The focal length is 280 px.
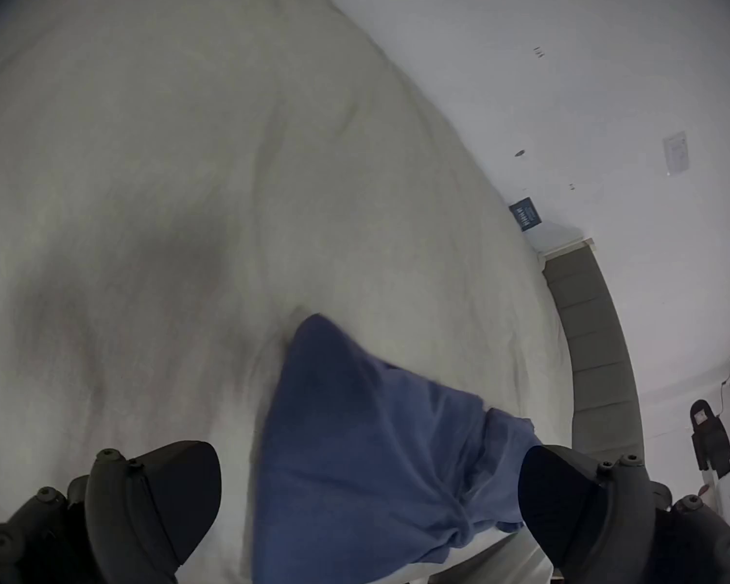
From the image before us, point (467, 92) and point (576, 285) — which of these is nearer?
point (467, 92)

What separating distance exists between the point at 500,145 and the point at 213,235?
45.72 inches

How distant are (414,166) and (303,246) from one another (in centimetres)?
28.5

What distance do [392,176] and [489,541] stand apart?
1.731 feet

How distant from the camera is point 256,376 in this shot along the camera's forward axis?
0.138 metres

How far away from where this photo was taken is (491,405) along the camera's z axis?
0.344m

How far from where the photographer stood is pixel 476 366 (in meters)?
0.339

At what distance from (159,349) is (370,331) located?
0.489 ft

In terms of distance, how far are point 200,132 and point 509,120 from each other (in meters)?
1.106

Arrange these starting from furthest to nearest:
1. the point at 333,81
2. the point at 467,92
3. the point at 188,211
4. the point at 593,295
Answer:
the point at 593,295 → the point at 467,92 → the point at 333,81 → the point at 188,211

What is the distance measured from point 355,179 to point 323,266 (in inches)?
4.59

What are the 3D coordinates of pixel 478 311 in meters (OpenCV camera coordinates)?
(0.172, 0.028, 0.396)

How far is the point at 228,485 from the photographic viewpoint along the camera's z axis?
0.104m

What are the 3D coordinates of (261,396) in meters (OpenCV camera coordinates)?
(-0.057, 0.056, 0.136)

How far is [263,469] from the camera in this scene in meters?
0.120

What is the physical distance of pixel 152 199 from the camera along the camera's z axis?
0.122 metres

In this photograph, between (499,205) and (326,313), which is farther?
(499,205)

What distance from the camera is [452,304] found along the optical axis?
13.17 inches

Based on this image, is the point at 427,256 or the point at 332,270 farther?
the point at 427,256

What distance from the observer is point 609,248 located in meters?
1.153

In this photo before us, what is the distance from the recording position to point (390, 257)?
10.49 inches

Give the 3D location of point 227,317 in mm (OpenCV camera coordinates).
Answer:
(-74, 13, 138)

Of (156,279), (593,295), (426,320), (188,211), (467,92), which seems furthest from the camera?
(593,295)
